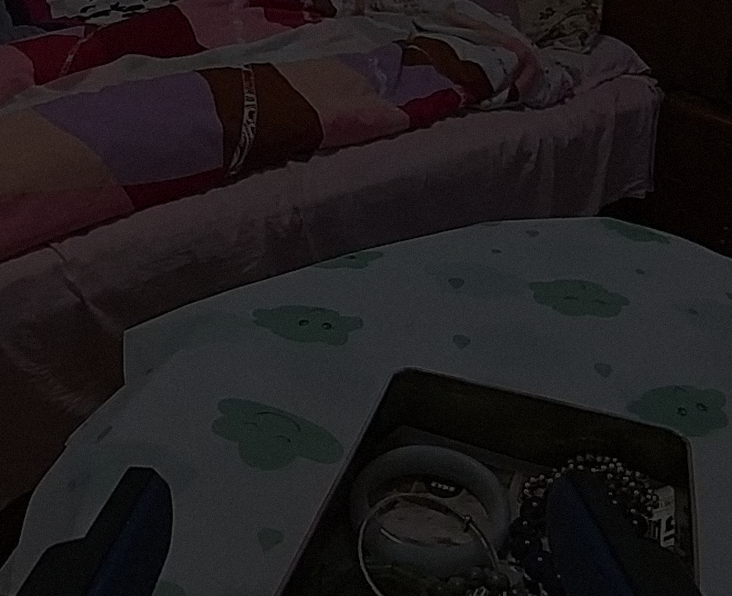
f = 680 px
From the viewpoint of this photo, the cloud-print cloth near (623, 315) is 441 mm away.
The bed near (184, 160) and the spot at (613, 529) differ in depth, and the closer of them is the spot at (613, 529).
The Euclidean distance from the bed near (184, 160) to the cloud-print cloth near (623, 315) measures 663 mm.
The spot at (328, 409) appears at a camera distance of 355 mm.
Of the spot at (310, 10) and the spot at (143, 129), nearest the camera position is the spot at (143, 129).
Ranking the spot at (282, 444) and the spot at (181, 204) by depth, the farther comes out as the spot at (181, 204).
